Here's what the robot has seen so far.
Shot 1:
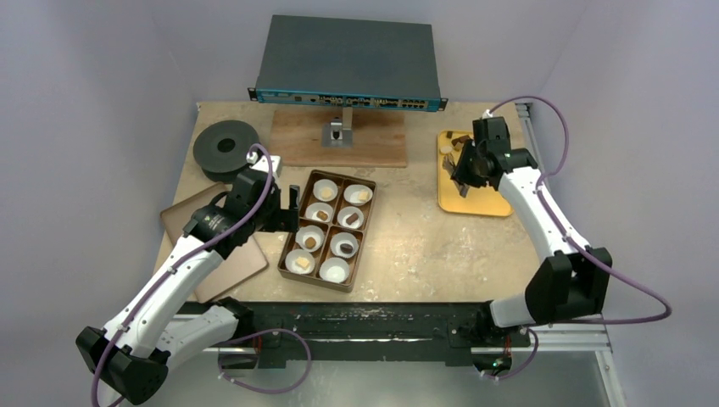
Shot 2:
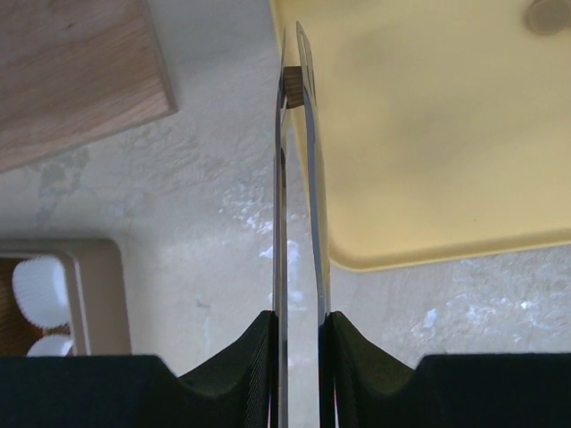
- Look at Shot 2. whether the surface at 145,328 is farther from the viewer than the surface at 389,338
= Yes.
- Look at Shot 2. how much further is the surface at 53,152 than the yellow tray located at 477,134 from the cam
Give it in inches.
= 3.6
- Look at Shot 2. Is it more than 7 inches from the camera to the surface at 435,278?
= Yes.
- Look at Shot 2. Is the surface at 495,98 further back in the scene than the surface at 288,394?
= No.
